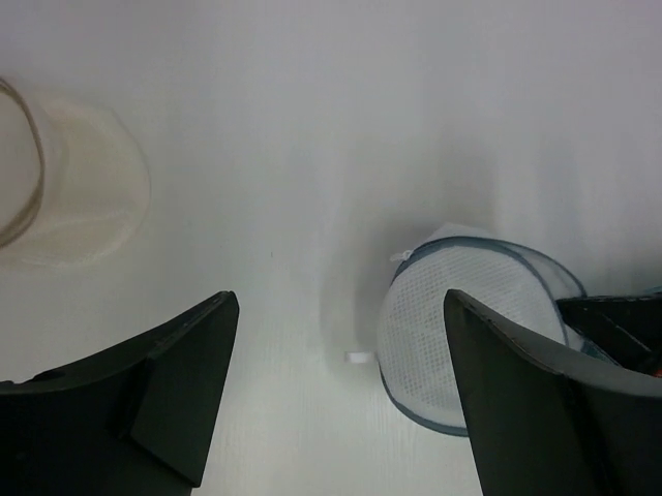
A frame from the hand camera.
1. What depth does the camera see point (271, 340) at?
about 40.1 cm
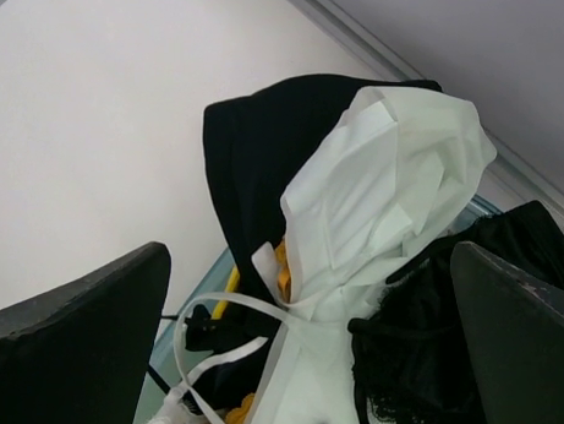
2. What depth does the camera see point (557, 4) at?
about 25.8 cm
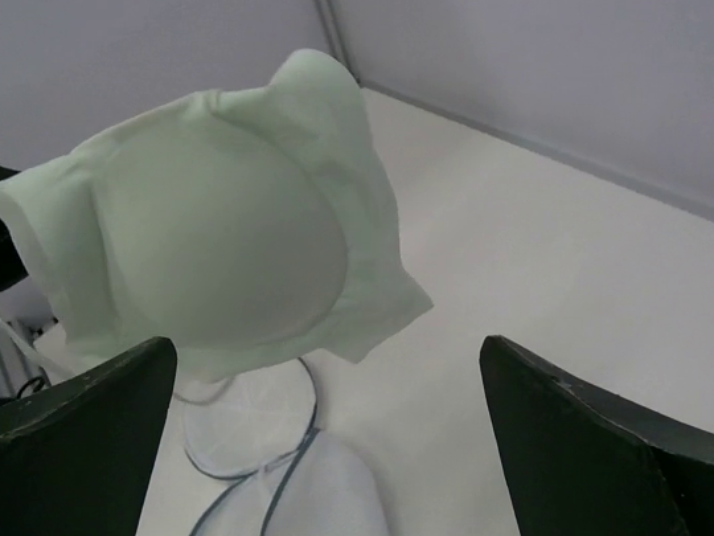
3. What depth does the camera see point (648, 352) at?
about 51.1 cm
